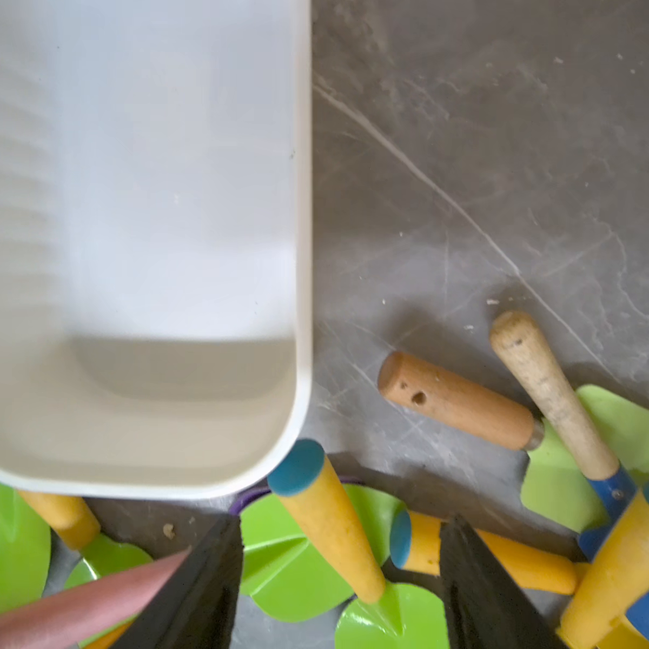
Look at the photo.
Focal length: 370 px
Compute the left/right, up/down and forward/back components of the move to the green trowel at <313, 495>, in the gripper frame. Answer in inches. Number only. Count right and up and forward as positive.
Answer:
[-0.3, -1.4, 1.6]
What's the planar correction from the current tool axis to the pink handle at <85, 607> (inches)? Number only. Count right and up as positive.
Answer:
[-4.5, -3.8]
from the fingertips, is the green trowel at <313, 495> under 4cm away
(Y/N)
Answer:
N.
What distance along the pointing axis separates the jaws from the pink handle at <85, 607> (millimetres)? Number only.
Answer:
33
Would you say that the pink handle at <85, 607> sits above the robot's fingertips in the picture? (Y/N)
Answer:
N.
